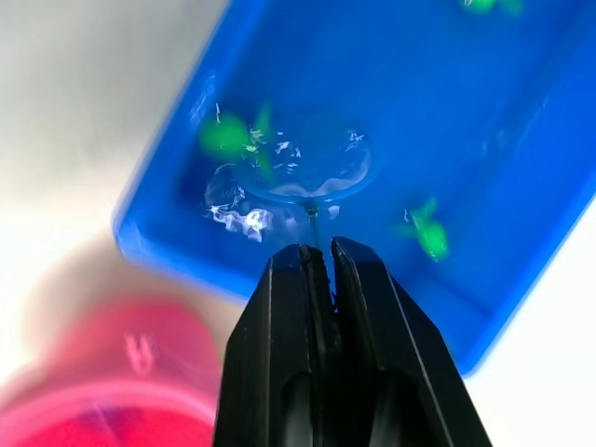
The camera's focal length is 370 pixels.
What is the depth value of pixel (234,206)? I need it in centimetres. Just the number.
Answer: 17
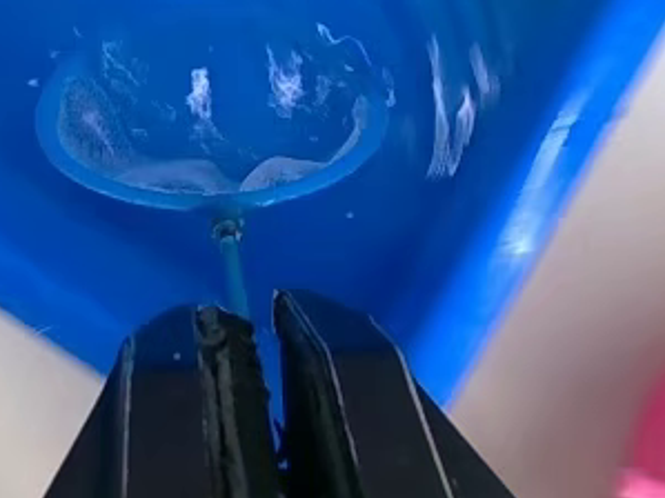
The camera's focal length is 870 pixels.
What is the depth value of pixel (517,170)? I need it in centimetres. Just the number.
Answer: 14
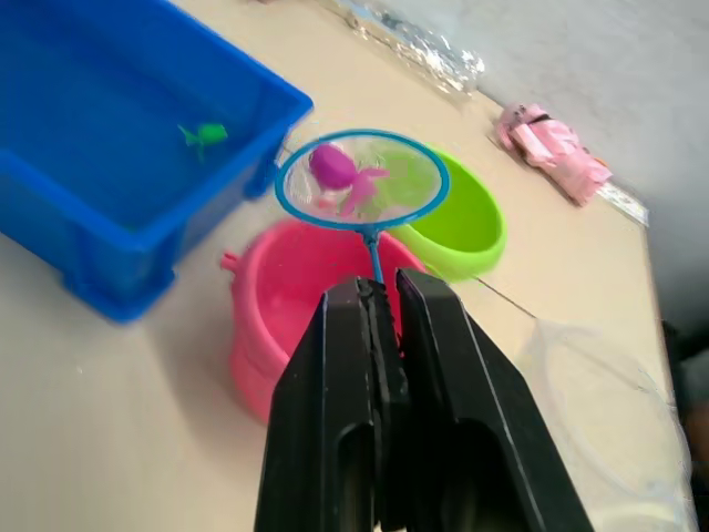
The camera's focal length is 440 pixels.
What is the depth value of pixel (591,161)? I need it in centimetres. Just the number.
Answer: 64
